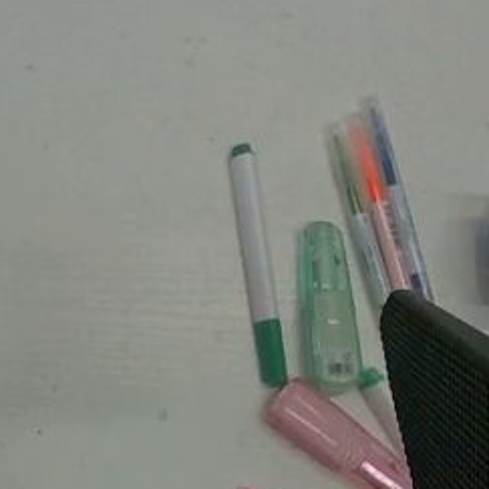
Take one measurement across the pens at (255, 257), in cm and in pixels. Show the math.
Physical size ≈ 12.3 cm
Endpoints: (239, 146), (274, 386)
Size in the image = √((274 − 239)² + (386 − 146)²) = 243 px
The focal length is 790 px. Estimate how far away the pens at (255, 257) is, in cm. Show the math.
Distance from the camera = focal length × physical size ÷ size in the image = 790 × 12.3 ÷ 243 = 40.0 cm
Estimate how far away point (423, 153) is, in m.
0.43
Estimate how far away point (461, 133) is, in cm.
43.7
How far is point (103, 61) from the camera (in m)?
0.42
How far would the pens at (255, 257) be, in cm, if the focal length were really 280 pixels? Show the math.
Distance from the camera = focal length × physical size ÷ size in the image = 280 × 12.3 ÷ 243 = 14.2 cm
